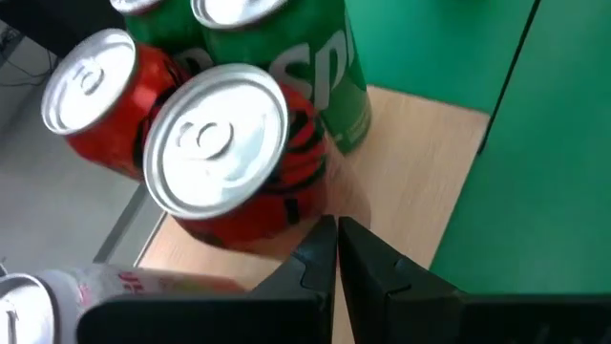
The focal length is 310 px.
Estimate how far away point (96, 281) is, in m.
0.12
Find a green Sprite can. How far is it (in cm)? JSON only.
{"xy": [287, 36], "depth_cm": 12.0}
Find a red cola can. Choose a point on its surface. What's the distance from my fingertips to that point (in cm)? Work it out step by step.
Where the fingertips would meet: at (336, 229), depth: about 11.0 cm
Red cola can: at (115, 79), depth: about 13.1 cm
Forward = object depth - fingertip depth = 13.1 - 11.0 = 2.1 cm
Right of the fingertips: about -9.2 cm
Down from the fingertips: about -6.0 cm
Total distance = sqrt(forward^2 + right^2 + down^2) = sqrt(2.1^2 + (-9.2)^2 + (-6.0)^2) = 11.2 cm
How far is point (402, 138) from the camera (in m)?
0.21
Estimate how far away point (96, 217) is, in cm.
153.4
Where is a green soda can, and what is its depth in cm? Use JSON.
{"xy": [162, 24], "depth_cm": 15.0}
